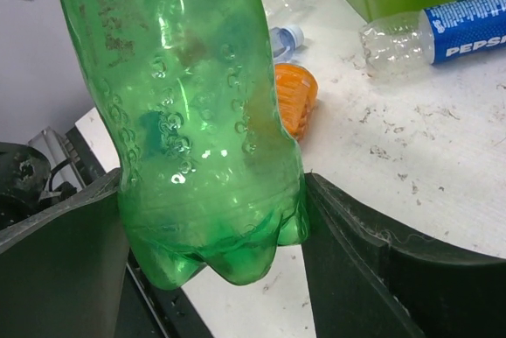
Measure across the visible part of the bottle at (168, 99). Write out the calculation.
True size ≈ 5.1 cm
Edge pixels: (102, 117), (273, 73)
Size in the image = sqrt((273 - 102)^2 + (117 - 73)^2) = 177 px
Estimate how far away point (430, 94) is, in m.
0.387
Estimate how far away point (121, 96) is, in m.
0.102
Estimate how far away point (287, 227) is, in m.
0.110
